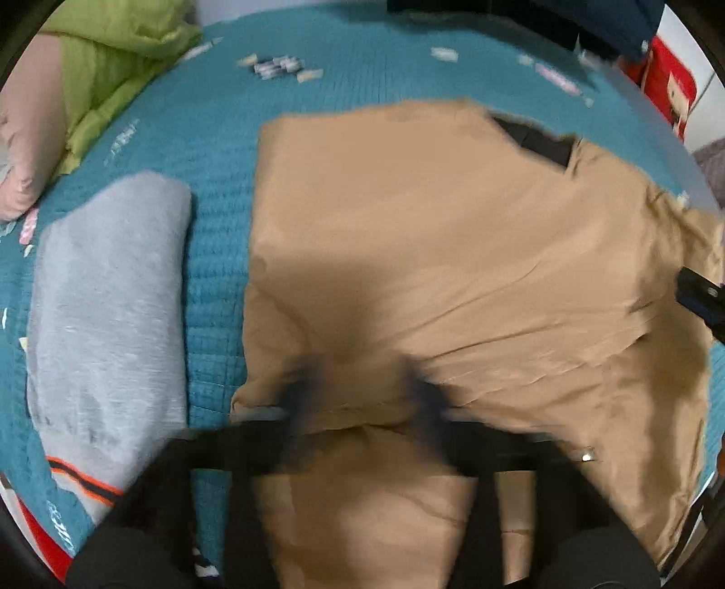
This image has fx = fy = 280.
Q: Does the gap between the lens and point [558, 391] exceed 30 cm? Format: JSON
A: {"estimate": false}
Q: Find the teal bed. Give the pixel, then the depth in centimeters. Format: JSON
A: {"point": [217, 226], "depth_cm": 19}
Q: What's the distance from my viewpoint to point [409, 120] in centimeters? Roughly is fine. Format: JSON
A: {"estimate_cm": 19}
